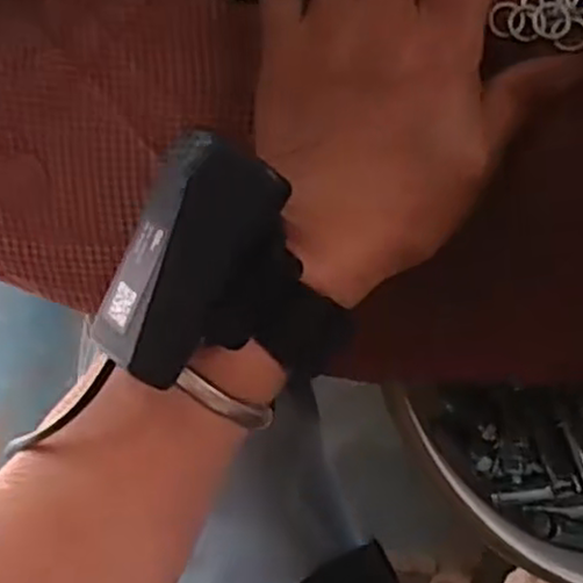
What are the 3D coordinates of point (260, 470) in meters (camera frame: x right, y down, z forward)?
(-0.015, 0.089, 0.397)

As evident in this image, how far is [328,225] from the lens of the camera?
0.25 meters

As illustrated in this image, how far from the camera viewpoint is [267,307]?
0.23 meters

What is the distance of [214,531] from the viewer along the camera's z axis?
0.37m

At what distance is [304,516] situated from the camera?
1.350ft

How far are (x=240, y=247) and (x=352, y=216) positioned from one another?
0.149ft

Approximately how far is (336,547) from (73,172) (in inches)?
9.54

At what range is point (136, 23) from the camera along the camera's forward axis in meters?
0.29

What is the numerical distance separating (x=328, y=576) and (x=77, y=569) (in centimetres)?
18.3

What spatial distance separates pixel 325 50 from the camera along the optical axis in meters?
0.27

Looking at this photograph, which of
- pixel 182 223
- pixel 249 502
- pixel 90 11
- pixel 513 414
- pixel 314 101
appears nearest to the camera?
pixel 182 223

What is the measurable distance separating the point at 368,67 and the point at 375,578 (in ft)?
0.96

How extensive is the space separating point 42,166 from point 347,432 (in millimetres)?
492

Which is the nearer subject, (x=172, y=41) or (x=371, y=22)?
(x=371, y=22)

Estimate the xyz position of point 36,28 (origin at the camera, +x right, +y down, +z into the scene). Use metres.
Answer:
(-0.098, -0.101, 0.294)

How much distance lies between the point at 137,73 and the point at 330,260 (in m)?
0.11

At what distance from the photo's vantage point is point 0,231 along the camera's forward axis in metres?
0.31

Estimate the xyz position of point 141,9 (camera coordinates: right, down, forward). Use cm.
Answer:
(-5.7, -10.8, 29.3)

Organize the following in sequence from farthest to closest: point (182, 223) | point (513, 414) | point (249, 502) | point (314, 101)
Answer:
point (513, 414) → point (249, 502) → point (314, 101) → point (182, 223)

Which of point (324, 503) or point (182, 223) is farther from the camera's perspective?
point (324, 503)

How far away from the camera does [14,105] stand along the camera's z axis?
297mm

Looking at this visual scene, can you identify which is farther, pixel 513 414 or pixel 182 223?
pixel 513 414

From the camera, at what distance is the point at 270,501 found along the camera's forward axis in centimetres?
39.9
